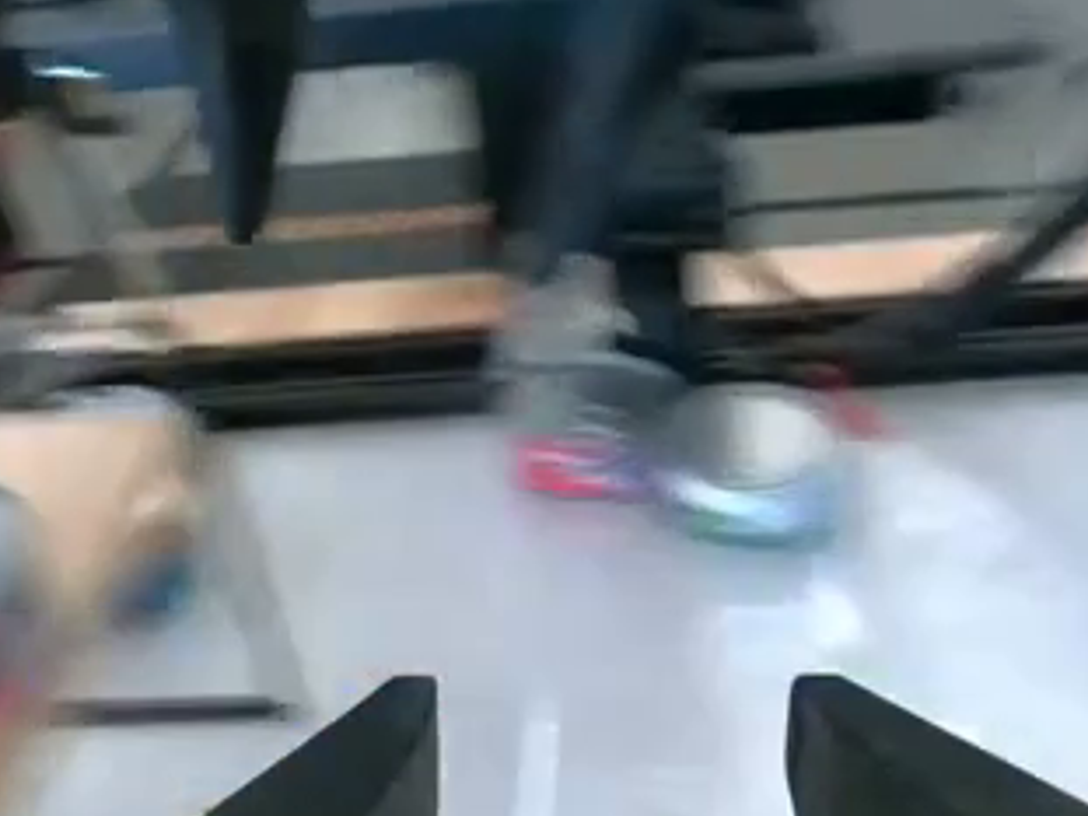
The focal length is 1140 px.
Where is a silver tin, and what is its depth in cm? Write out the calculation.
Position in the image: (750, 446)
Edge pixels: (652, 465), (844, 465)
Apparent size = 844 - 652 = 192 px
Real size ~ 8.7 cm
Distance from the camera = focal length * real size / apparent size = 1140 * 8.7 / 192 = 51.7 cm
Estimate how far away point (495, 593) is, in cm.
51.6
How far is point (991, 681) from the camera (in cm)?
44.5
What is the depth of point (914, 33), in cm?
90.1
